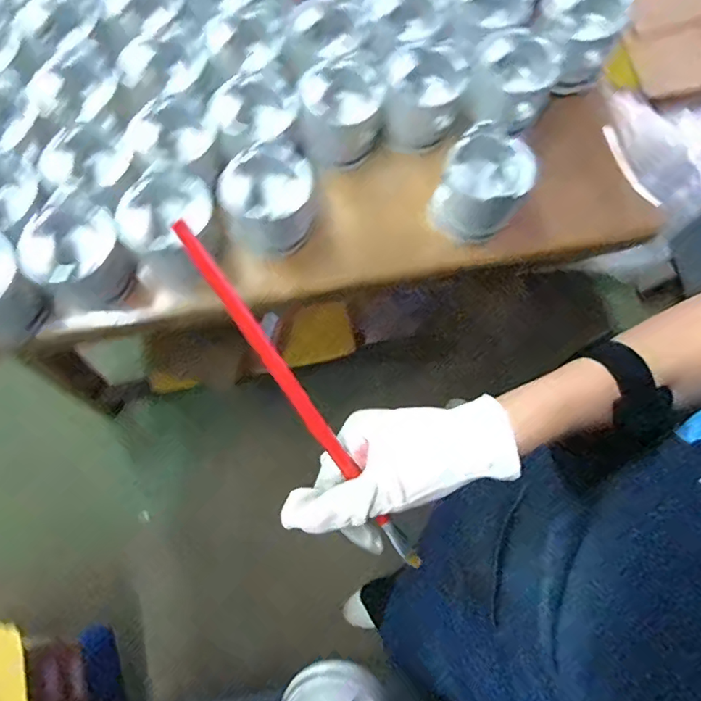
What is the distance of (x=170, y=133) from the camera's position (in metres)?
0.570

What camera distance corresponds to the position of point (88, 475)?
1.586m

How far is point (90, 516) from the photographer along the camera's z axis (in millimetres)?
1520

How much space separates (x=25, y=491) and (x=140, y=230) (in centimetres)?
134.9

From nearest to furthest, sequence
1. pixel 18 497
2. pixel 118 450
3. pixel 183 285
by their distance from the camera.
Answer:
pixel 183 285 → pixel 18 497 → pixel 118 450

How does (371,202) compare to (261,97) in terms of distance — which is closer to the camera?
(261,97)

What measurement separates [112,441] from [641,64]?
212.5 centimetres

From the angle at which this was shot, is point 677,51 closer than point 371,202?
No

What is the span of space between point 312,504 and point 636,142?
1569 millimetres

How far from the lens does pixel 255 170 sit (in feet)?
1.880

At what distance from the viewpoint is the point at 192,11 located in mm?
608

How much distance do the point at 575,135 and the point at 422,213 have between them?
203 mm

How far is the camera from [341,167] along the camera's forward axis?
62.4cm

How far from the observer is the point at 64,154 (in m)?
0.543

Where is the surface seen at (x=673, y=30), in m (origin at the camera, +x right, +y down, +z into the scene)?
(0.929, -0.923, 1.673)

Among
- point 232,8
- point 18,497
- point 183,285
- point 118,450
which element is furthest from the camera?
point 118,450

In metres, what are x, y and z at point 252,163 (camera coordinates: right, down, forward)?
(-0.113, -0.205, 0.571)

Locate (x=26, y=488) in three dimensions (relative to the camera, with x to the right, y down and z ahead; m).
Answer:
(-1.032, 0.442, 1.439)

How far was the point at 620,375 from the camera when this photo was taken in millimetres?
356

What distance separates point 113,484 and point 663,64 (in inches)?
87.55

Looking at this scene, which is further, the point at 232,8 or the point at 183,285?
the point at 232,8

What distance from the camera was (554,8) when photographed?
683 millimetres

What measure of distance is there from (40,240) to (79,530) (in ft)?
4.390
